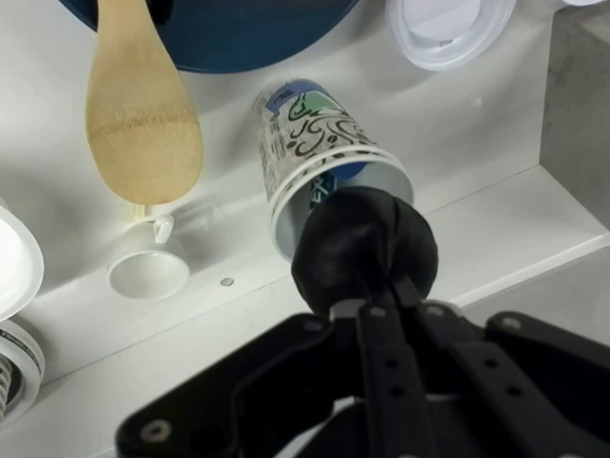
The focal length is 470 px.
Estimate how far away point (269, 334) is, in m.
0.12
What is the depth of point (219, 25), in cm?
25.2
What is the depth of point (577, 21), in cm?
34.4
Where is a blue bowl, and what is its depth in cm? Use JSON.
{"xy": [226, 35], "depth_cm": 25.2}
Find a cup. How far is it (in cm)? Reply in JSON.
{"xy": [150, 272], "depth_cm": 39.2}
